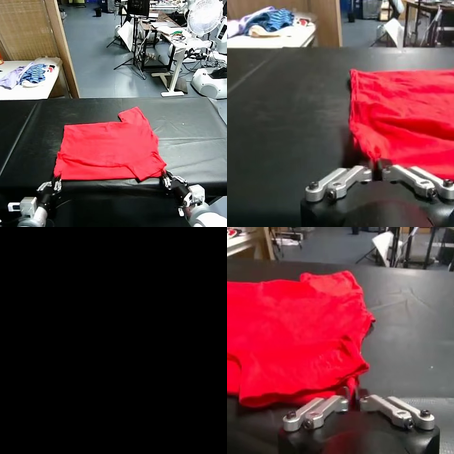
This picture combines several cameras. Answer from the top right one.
Please tell me the depth of pixel <321, 12> as seen from the camera. (in centimeters) A rough figure will do. Write numbers in words.
Answer:
one hundred sixteen centimetres
Tell me the distance between the camera and pixel <280, 61>. (in centimeters) A rough figure will do. Write numbers in words.
Answer:
fifty-eight centimetres
Which lies at the greater depth: pixel <266, 76> or pixel <239, 28>?
Answer:
pixel <239, 28>
